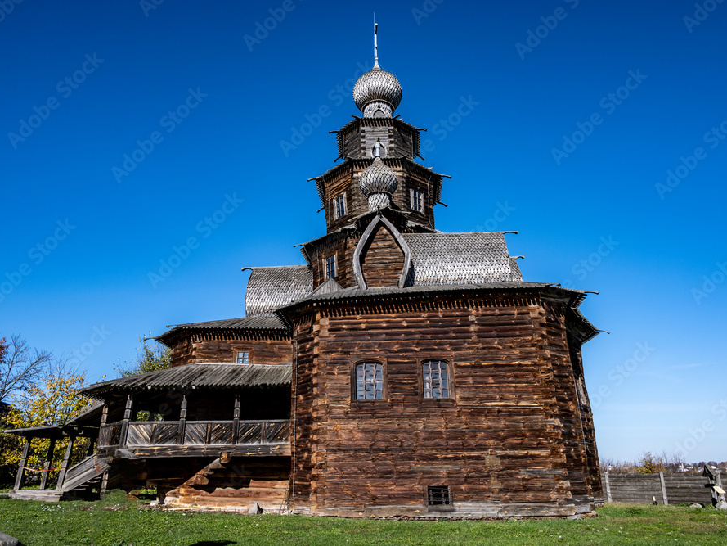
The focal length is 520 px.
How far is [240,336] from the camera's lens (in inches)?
904

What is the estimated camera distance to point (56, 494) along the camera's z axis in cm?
1966

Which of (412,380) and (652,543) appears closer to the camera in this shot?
(652,543)

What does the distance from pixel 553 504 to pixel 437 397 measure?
455 cm

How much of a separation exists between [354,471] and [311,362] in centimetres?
380

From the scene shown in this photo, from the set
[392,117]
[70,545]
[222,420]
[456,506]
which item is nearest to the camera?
[70,545]

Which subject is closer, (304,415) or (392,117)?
(304,415)

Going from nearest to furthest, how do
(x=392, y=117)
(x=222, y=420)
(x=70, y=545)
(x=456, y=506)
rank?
1. (x=70, y=545)
2. (x=456, y=506)
3. (x=222, y=420)
4. (x=392, y=117)

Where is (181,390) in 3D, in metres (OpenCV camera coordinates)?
(-6.52, 4.20, 18.96)

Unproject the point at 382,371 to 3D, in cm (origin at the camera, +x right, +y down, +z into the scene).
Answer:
(63, 322, 1719)

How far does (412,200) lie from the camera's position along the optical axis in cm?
2639

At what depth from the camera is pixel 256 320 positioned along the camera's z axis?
77.9 ft

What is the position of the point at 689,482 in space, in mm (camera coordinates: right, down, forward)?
(12747, 8170, 20154)

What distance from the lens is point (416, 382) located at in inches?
664

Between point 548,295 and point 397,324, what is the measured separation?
17.0 ft

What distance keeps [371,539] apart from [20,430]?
1859cm

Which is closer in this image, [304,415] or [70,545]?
[70,545]

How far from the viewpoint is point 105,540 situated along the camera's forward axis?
1145cm

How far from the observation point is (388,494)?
1602cm

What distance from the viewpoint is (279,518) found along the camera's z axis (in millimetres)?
15567

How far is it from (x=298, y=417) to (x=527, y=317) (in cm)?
840

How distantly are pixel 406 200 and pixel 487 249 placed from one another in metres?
5.92

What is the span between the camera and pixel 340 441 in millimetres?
16599
